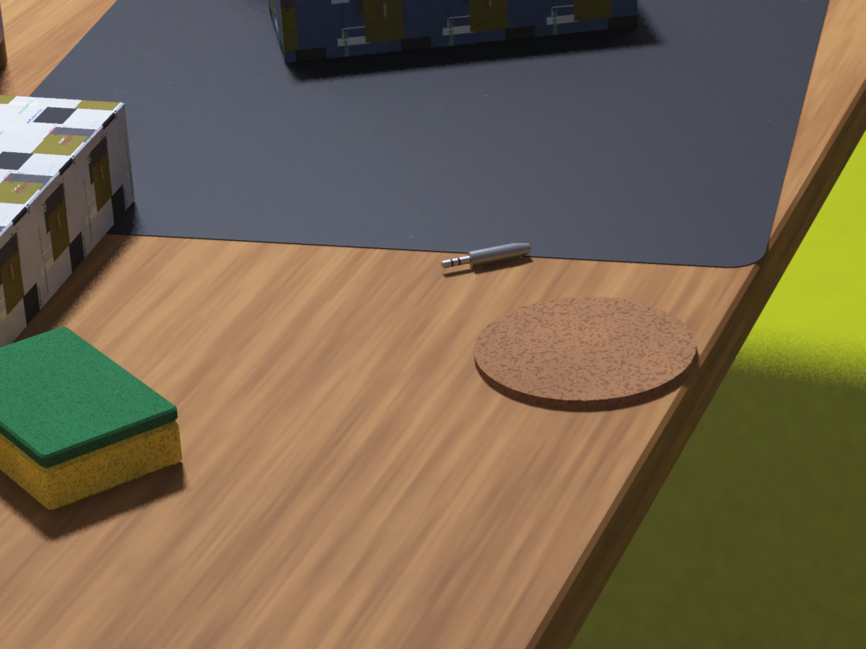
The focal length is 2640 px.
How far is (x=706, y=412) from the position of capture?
97.52 inches

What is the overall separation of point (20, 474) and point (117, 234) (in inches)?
9.47

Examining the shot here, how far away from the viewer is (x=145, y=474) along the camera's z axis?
106.1cm

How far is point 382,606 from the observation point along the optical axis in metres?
0.971

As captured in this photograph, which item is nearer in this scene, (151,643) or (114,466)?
(151,643)

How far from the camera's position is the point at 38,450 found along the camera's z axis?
3.391ft

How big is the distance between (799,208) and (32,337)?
1.265 feet

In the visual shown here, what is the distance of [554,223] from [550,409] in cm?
18.1

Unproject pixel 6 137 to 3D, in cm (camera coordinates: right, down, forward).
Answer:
(-20.2, -8.9, 124.6)

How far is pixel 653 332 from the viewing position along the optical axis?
1.146 m

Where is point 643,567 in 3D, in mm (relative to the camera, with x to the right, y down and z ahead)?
(179, 207, 2245)

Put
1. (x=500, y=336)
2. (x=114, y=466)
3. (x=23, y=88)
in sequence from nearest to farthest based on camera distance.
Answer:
(x=114, y=466), (x=500, y=336), (x=23, y=88)

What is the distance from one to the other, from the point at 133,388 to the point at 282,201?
0.240m

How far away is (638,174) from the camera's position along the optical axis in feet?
4.273

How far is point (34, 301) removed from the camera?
119.1cm

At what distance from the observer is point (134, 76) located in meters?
1.451

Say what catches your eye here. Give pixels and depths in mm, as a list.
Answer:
- plug (490, 255): 1217 mm
